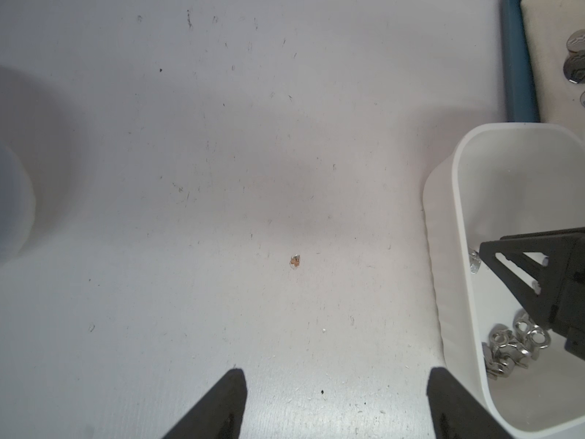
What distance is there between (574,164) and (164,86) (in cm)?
40.4

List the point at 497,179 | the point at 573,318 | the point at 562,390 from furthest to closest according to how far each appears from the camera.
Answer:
the point at 497,179 → the point at 562,390 → the point at 573,318

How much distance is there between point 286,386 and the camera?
21.2cm

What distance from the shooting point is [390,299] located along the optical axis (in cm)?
23.4

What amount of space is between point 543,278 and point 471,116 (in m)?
0.198

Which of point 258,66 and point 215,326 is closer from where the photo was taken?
point 215,326

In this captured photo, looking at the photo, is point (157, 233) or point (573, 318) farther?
point (157, 233)

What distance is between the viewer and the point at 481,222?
10.26 inches

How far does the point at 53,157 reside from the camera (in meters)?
0.215

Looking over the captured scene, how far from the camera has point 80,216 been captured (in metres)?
0.211

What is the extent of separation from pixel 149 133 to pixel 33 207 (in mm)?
91

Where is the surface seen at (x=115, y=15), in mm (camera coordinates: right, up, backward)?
(-153, 167, -236)

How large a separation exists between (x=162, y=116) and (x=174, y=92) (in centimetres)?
2.4

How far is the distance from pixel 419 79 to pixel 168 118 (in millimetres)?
267

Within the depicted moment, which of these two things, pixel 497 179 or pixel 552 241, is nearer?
pixel 552 241

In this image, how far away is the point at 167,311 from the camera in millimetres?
209

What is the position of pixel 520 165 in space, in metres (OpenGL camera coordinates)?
(0.265, 0.059, -0.264)

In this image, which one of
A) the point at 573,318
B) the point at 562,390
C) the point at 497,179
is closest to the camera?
the point at 573,318

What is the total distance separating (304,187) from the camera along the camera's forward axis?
238 mm

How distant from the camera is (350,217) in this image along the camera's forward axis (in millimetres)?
240

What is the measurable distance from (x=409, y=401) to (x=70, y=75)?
40.3 cm

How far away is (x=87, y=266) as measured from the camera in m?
0.207

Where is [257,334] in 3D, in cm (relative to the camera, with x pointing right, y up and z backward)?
(-2.9, -9.4, -21.5)
